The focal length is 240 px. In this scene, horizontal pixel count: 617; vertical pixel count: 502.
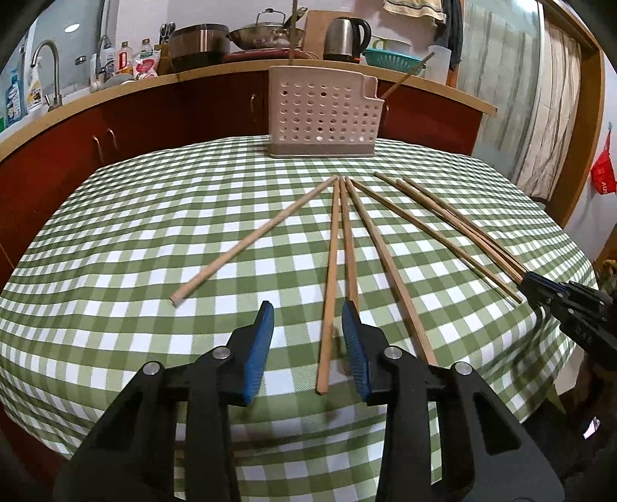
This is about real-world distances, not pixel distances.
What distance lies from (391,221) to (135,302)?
24.3 cm

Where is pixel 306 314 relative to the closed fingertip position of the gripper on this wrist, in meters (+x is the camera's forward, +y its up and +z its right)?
(0.017, -0.006, -0.001)

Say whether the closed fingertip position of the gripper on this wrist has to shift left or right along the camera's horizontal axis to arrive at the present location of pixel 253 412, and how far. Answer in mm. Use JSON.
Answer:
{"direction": "left", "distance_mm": 27}

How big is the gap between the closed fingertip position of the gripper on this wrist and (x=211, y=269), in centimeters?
8.1

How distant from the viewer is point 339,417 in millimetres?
101

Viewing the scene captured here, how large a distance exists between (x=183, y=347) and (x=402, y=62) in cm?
108.7

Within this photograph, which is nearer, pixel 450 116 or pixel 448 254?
pixel 448 254

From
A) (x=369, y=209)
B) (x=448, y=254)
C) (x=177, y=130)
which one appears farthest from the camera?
(x=177, y=130)

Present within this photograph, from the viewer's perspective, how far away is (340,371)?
118 millimetres

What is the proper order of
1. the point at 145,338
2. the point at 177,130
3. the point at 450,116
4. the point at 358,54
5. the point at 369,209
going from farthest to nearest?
the point at 177,130, the point at 358,54, the point at 450,116, the point at 369,209, the point at 145,338

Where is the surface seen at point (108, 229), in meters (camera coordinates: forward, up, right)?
(0.196, 0.023, -0.225)

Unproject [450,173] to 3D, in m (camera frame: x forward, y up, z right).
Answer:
(0.382, 0.147, 0.273)

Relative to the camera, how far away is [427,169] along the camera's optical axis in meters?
0.376

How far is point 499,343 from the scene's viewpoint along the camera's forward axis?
12.7 centimetres

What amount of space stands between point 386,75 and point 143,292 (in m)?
0.754

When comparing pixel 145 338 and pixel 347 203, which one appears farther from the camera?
pixel 347 203

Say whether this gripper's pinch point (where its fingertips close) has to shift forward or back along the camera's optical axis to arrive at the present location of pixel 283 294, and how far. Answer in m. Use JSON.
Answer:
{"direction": "forward", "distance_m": 0.027}

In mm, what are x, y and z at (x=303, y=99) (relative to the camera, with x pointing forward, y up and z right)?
(291, 214, -8)

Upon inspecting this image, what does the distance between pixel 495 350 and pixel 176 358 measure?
0.217 metres

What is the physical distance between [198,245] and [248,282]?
6.4cm

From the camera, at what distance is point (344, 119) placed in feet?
1.062

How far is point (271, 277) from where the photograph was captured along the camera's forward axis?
168 millimetres

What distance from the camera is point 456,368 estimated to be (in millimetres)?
62

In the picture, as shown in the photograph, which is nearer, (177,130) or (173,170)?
(173,170)

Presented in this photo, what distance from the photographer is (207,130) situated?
2.474ft

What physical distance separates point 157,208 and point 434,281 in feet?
0.951

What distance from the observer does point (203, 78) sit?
61.5cm
